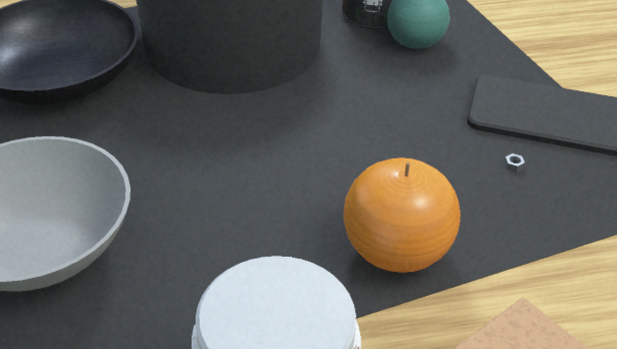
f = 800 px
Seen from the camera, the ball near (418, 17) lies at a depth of 0.70 m.
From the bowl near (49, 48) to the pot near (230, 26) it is 0.20 m.
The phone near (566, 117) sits 0.66 m from the camera.
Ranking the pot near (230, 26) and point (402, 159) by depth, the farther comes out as the pot near (230, 26).
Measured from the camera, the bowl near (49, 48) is 0.73 m away.
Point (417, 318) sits 0.52 m from the camera.
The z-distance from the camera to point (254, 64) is 0.67 m.
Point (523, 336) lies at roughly 0.43 m from the camera.
